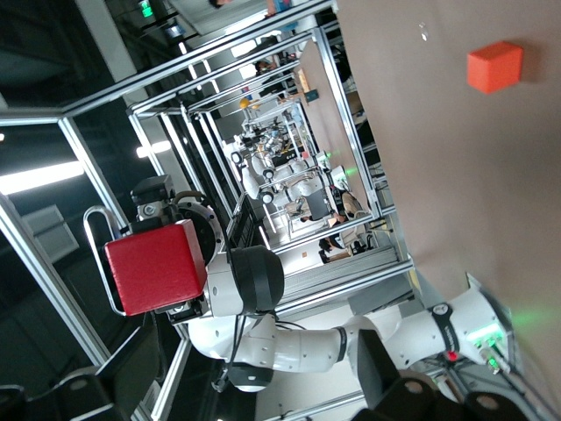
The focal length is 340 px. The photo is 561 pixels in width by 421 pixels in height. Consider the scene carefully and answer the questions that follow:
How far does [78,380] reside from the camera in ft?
0.356

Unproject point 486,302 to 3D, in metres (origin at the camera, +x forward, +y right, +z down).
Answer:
(0.863, 0.522, 0.232)

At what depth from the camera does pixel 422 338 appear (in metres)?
0.876

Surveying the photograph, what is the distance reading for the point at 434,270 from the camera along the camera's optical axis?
1277 mm

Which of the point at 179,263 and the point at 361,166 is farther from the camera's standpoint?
the point at 361,166

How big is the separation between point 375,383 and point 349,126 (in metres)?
2.068

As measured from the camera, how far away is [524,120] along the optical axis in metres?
0.507

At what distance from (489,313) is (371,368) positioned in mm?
896

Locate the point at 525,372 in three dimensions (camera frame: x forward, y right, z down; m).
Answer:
(0.825, 0.596, 0.394)

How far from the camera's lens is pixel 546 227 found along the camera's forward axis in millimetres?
549

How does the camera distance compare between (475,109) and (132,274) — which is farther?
(475,109)

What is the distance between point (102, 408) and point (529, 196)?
0.662 metres

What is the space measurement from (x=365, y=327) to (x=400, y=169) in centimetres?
59.5

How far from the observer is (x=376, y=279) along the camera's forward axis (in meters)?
1.635

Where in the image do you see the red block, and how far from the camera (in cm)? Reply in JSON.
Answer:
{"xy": [157, 267], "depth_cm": 28.1}

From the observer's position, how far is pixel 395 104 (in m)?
1.030

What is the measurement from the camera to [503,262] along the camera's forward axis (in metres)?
0.732

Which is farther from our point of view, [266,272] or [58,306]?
[58,306]
